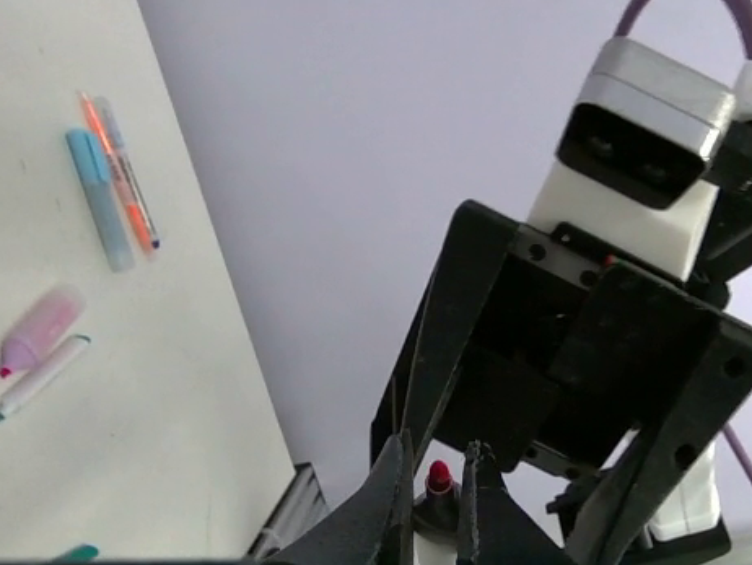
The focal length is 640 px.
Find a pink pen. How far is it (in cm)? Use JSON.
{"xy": [46, 321], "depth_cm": 43.9}
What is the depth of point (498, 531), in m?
0.091
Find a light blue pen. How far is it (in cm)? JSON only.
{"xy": [90, 162], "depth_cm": 53.1}
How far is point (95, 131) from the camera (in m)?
0.556
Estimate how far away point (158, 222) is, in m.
0.637
